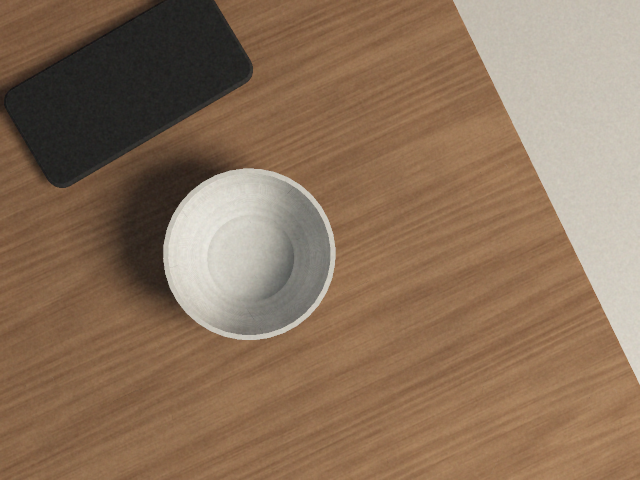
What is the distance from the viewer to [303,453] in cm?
86.0

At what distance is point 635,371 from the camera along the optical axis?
5.965 ft

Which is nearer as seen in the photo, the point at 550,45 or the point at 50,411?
the point at 50,411

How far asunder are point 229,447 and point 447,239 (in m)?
0.19

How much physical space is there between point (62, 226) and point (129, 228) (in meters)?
0.04

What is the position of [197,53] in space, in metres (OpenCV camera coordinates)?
(-0.078, -0.118, 0.870)

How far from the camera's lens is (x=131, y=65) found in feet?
2.85

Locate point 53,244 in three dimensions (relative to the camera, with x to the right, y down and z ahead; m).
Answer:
(-0.168, 0.003, 0.866)

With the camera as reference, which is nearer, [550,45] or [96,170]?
[96,170]

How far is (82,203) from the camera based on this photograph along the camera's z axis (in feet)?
2.85

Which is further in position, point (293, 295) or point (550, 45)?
point (550, 45)

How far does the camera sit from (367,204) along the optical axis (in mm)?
874

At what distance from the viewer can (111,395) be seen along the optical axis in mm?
859

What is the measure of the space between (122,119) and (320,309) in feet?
0.57

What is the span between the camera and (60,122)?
86.4cm

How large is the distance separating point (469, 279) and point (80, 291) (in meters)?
0.25

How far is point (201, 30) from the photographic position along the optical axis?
0.87 meters
